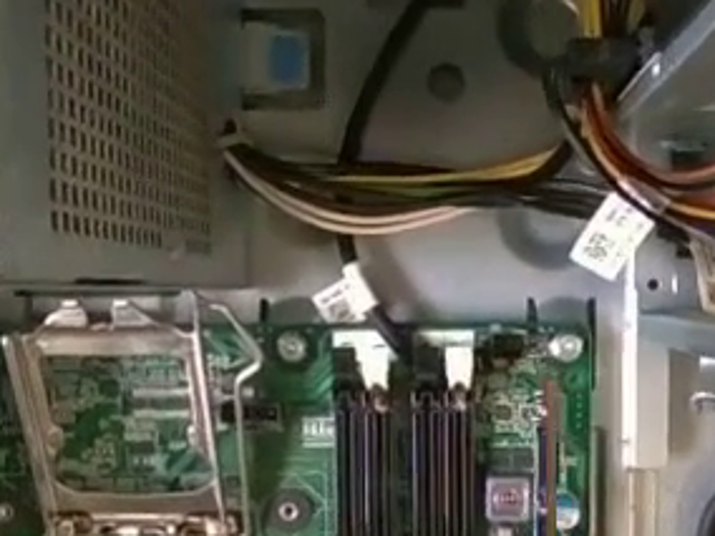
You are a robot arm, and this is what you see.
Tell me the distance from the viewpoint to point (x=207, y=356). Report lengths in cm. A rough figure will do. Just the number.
25

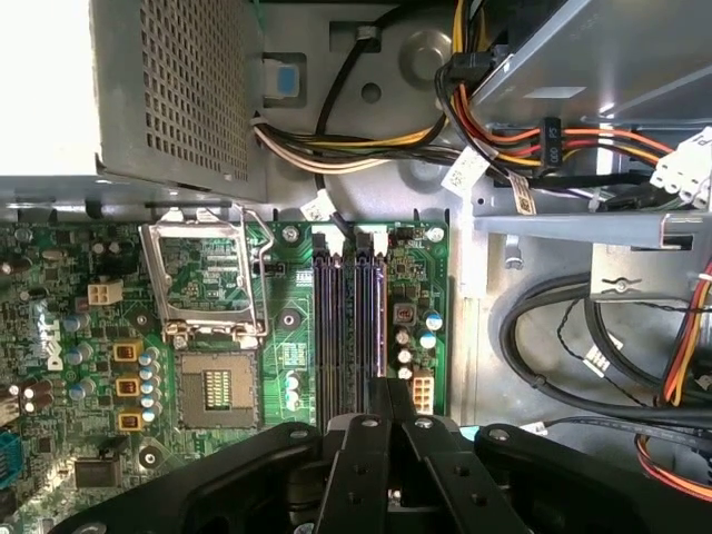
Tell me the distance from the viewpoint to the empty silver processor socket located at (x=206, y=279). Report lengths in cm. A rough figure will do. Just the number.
22

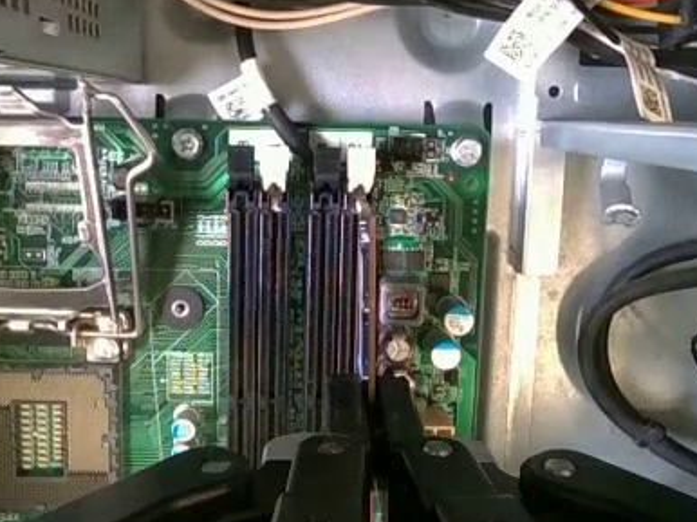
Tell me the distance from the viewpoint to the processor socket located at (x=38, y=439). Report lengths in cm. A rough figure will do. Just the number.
19

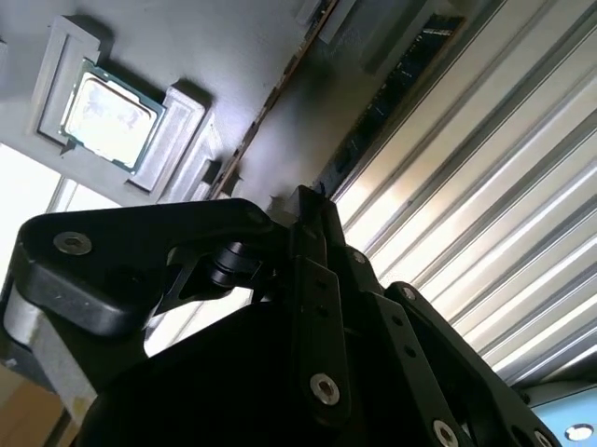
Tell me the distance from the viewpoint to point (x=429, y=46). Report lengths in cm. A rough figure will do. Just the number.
14

